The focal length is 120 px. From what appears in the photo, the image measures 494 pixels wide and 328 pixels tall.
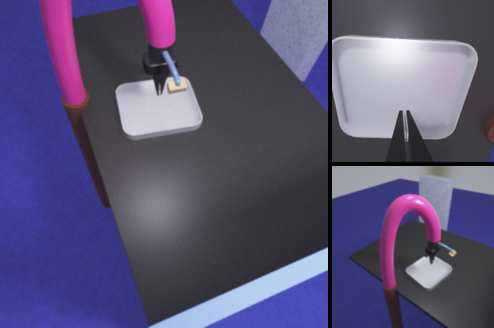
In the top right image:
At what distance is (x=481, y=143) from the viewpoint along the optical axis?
0.348m

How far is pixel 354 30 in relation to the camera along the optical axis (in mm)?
185

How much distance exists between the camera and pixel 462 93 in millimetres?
247

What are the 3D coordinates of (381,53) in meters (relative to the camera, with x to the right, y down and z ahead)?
(-0.056, -0.049, 0.205)

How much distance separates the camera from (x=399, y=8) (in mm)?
182

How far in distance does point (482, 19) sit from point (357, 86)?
0.250m

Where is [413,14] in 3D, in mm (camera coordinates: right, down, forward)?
(-1, -107, 188)

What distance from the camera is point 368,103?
0.246 meters

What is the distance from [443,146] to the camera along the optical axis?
0.338m

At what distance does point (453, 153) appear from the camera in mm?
356

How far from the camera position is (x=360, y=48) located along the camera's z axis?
0.643 ft

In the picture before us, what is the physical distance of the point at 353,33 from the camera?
0.186 m

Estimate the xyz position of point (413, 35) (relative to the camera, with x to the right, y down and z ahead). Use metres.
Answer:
(-0.002, -0.078, 0.202)
